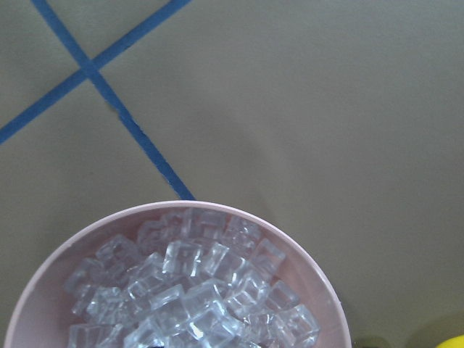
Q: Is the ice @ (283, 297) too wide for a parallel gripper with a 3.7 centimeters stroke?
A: nope
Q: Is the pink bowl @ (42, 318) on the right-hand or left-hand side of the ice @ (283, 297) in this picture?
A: left
